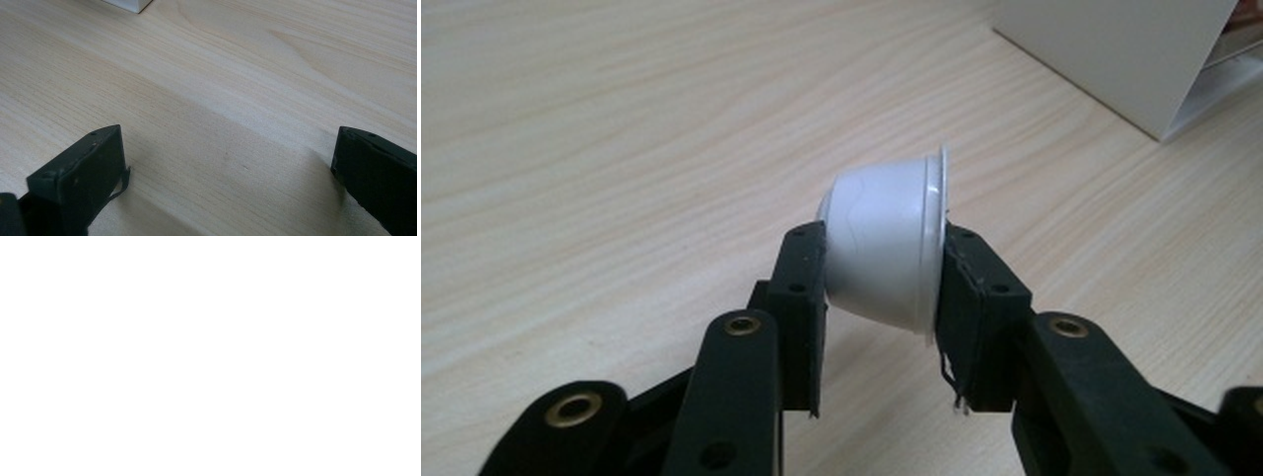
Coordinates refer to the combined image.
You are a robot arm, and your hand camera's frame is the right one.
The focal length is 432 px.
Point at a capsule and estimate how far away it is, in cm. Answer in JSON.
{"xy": [888, 247], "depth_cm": 9.4}
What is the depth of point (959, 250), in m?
0.090
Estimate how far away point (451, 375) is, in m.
0.136
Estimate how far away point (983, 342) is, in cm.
7.6
